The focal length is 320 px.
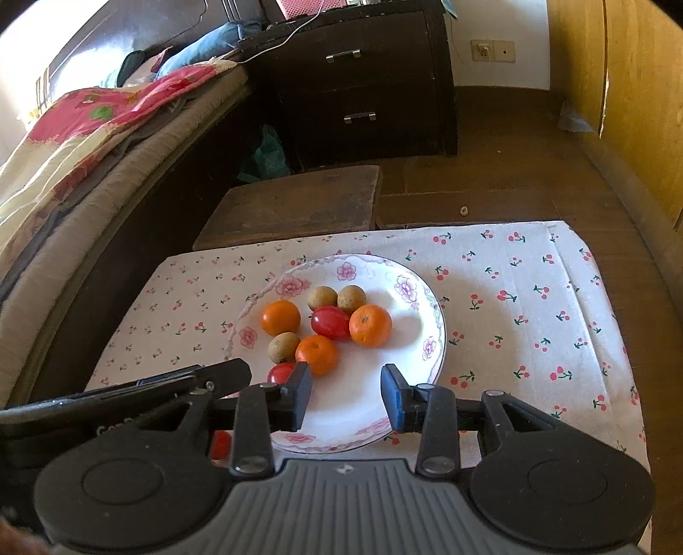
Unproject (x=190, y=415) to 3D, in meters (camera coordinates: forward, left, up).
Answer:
(0.072, 0.040, -0.031)

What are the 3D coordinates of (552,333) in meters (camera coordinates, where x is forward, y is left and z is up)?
(0.224, -0.173, -0.030)

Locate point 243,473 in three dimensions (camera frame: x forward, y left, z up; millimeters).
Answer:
(54, 20, -35)

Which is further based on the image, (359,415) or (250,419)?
(359,415)

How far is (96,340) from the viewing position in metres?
0.351

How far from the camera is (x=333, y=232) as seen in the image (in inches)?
14.94

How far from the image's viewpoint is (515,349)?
8.92 inches

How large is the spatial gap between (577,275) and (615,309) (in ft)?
1.257

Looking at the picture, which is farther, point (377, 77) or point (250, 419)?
point (377, 77)

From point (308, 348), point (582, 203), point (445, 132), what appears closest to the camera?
point (308, 348)

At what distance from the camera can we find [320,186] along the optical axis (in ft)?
1.469

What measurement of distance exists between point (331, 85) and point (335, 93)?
27 mm

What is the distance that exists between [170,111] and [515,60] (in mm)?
1158

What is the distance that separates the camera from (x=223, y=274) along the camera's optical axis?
0.384m

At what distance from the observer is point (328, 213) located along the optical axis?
0.402 meters

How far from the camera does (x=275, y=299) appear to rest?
30.0 centimetres

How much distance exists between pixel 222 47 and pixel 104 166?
57.4cm

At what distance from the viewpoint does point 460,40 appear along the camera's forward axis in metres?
0.820

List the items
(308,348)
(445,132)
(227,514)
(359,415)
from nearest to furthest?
(227,514), (359,415), (308,348), (445,132)

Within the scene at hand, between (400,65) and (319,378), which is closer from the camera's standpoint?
(319,378)

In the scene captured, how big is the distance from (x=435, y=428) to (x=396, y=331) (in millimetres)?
191

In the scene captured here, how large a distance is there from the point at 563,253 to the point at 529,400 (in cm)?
16.2

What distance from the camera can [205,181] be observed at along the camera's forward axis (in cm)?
60.7
